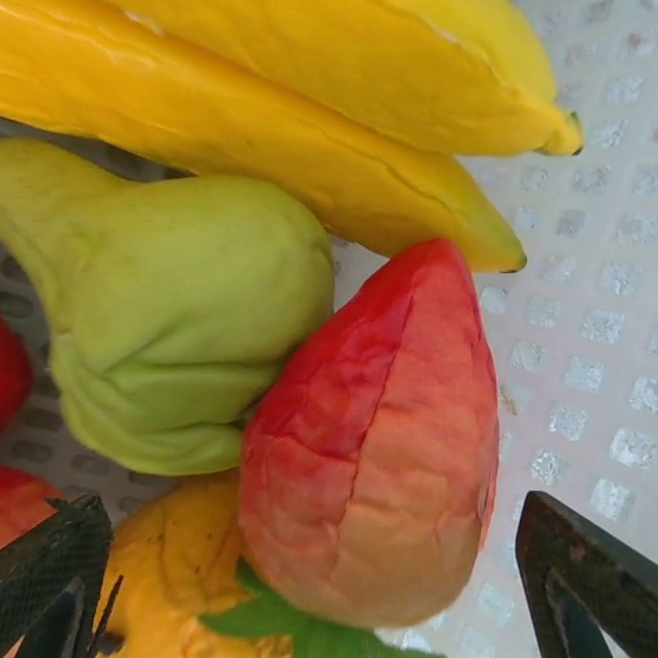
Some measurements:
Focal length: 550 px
Q: If the banana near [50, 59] were moved slightly leftward in the frame, would it get farther from the red fruit near [370, 456] in the image?
A: yes
Q: From the camera's view, which way should the red fruit near [370, 456] be slid if it is meant to get closer to the banana sideways: left or right?
A: left
Q: Using top-left origin pixel coordinates, which of the red fruit near [370, 456] or the banana has the maximum vertical coordinate?
A: the red fruit
